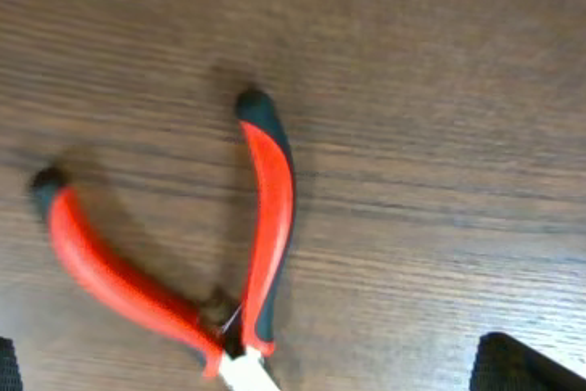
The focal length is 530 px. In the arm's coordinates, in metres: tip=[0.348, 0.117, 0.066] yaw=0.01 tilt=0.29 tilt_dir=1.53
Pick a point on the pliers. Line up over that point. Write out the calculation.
Pliers: at (110, 279)
Spot straight below the gripper: (242, 243)
Error right in the image ≈ -0.041 m
Error up in the image ≈ -0.008 m
Image right, in the arm's axes = (cos(yaw), sin(yaw)) = (cos(0.01), sin(0.01)) = (1.000, 0.010)
Image up, in the arm's axes = (-sin(yaw), cos(yaw)) = (-0.010, 1.000)
Move = error right · image right + error up · image up = -0.041 · (1.000, 0.010) + (-0.008) · (-0.010, 1.000) = (-0.041, -0.008) m
Target = tip + move = (0.348, 0.117) + (-0.041, -0.008) = (0.307, 0.109) m
Distance to move = √((-0.041)² + (-0.008)²) = 0.042 m
Already lined up (within 0.02 m)? 0.042 ≥ 0.02, so no
